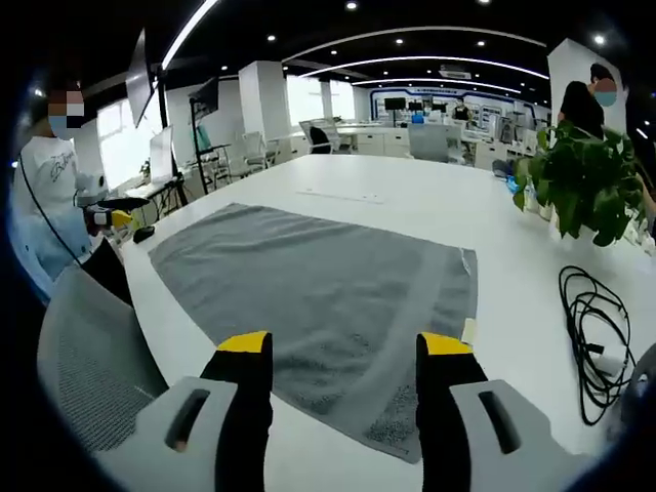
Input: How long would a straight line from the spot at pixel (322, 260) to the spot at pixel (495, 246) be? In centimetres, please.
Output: 32.8 centimetres.
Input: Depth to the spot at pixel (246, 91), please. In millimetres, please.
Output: 3896 millimetres.
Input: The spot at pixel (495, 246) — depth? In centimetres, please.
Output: 33.5 centimetres.
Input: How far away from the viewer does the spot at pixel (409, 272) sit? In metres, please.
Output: 0.311 metres.
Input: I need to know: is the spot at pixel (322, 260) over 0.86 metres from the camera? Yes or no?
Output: No.
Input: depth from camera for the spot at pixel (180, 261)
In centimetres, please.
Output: 37.7 centimetres.
